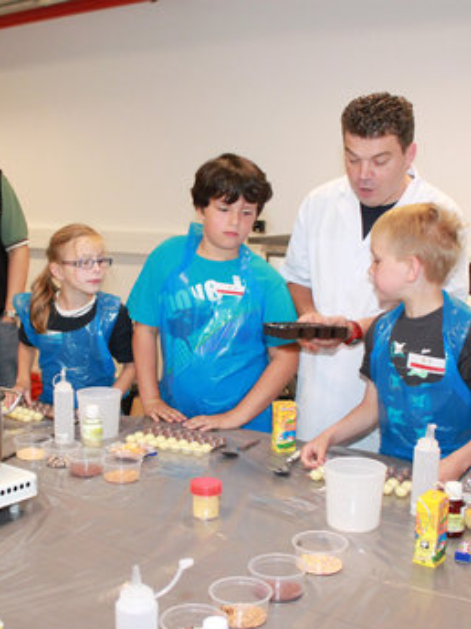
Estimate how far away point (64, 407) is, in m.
2.354
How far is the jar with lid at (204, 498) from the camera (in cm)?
177.9
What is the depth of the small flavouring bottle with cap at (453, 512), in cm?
165.3
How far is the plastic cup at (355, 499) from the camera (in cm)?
171.8
